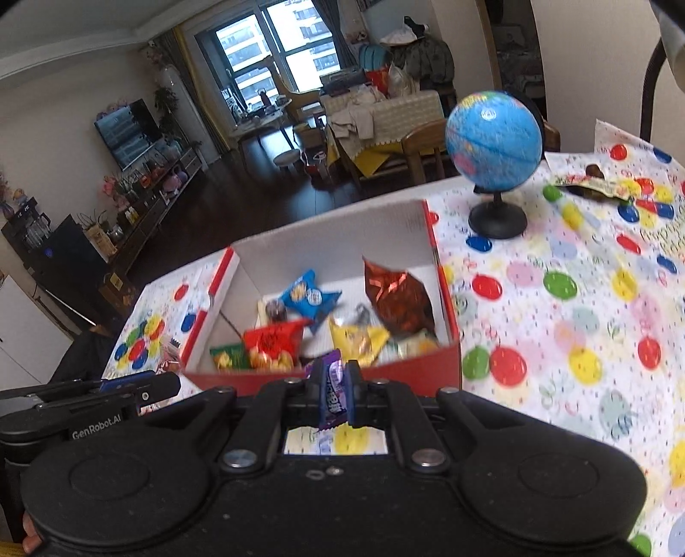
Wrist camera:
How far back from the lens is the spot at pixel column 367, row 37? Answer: 330 cm
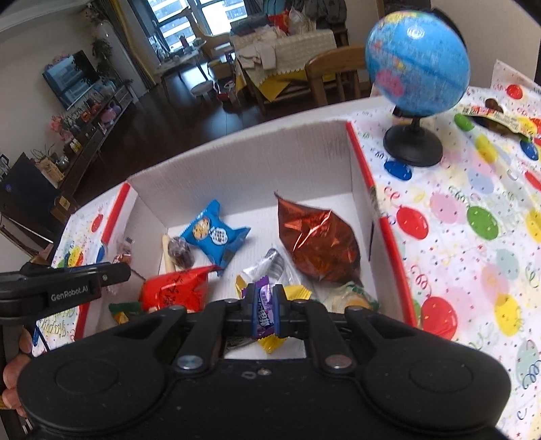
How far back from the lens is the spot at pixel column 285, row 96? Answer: 172 cm
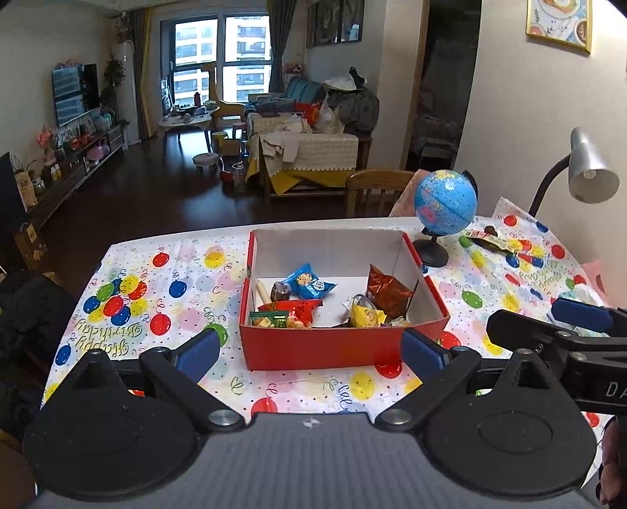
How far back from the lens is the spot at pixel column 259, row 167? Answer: 207 cm
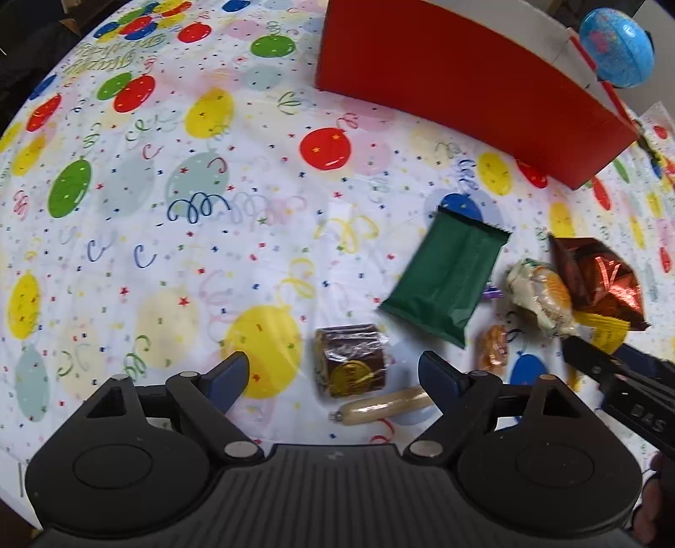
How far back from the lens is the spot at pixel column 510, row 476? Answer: 5 cm
